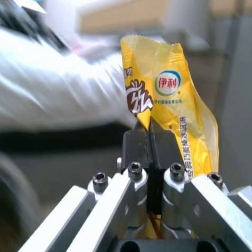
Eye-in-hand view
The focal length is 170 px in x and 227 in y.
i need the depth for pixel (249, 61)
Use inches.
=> 37.9
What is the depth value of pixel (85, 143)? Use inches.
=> 33.2
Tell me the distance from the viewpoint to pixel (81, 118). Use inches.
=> 30.3
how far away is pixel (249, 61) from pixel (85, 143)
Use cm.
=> 99.0
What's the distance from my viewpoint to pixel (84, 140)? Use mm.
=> 831
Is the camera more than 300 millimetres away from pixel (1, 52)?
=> Yes
